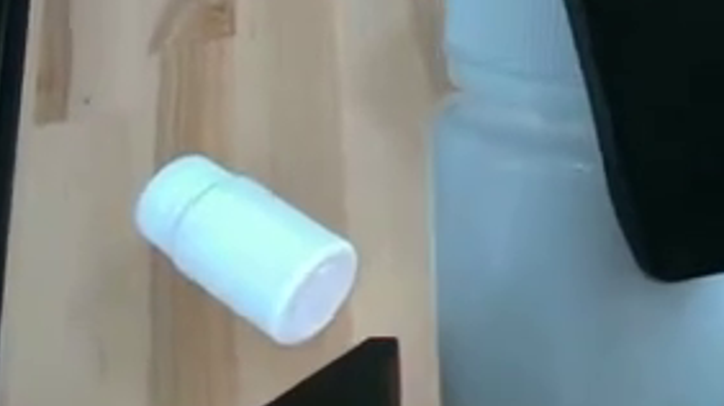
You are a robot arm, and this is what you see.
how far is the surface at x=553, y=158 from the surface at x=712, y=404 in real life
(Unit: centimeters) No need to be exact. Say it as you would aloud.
Three centimetres.
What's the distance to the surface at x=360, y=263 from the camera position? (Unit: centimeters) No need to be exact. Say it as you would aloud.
Thirty-one centimetres.
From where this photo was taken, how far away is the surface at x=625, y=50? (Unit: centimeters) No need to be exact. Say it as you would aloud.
Six centimetres.
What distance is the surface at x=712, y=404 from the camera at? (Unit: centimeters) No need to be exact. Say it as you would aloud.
Nine centimetres.
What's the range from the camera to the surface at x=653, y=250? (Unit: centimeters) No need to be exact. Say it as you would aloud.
Seven centimetres.
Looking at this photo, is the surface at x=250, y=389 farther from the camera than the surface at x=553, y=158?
Yes.
